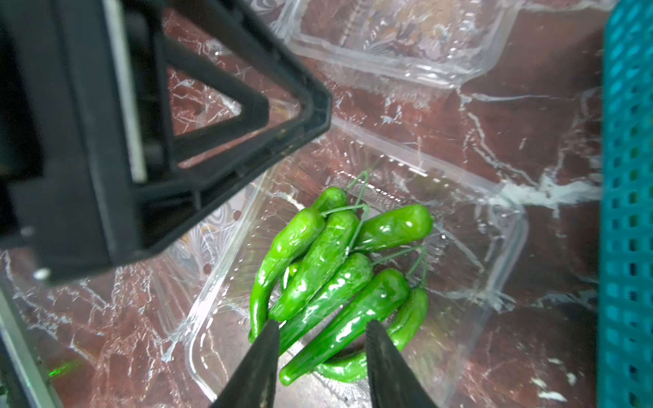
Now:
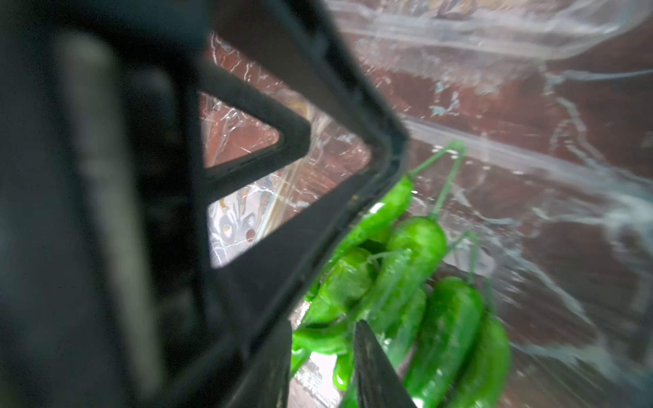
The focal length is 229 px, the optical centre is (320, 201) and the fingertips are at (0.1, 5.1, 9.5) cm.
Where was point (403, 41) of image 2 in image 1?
[357, 69]
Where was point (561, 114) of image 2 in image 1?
[470, 125]
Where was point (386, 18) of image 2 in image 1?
[344, 51]
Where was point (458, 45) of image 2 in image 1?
[392, 75]
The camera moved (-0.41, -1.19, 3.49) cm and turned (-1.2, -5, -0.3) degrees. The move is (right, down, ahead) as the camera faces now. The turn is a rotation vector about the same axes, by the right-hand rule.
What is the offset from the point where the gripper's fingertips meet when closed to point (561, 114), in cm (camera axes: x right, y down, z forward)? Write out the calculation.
In image 1: (470, 125)
Lens distortion: small
With the camera's turn undone = (470, 125) rotated by (1.2, 5, 0.3) degrees = (502, 115)
Disparity in x = 502 - 561 = -59 px
Pixels from centre = 502 - 320 = 182 px
Depth = (focal length * move right - pixels from centre * move ahead) / disparity = (229 * (-0.41) - 182 * 3.49) / (-59) = (-93.89 - 635.18) / (-59) = -729.07 / (-59) = 12.4 cm
Right of the camera ~ 13.1 cm
Down from the camera ~ -4.4 cm
Offset = (right, down, depth) - fingertips = (13.1, -4.4, 12.4) - (0.1, 5.1, 9.5) = (13.0, -9.5, 2.9) cm
Between the fingers? no
